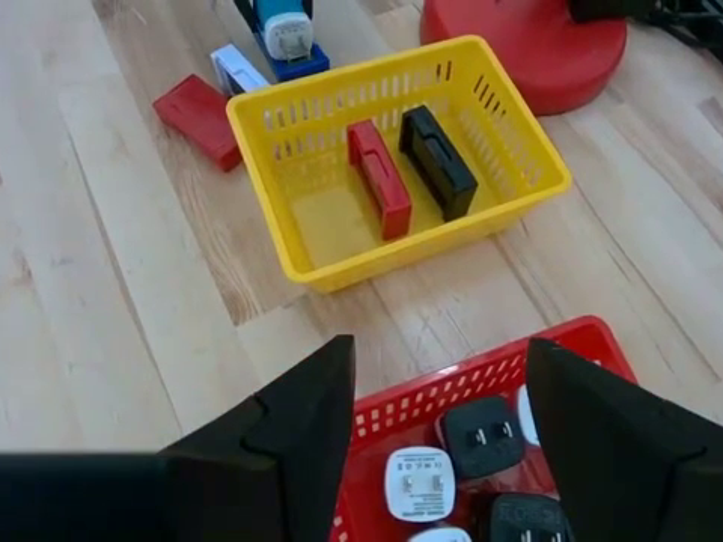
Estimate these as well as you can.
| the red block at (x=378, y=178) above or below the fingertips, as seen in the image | above |
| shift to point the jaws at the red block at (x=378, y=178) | left 0.02 m, up 0.01 m |
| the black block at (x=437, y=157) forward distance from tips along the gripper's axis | 0.19 m |
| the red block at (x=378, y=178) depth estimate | 0.27 m |
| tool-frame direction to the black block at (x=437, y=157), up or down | up |
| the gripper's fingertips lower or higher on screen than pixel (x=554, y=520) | higher |
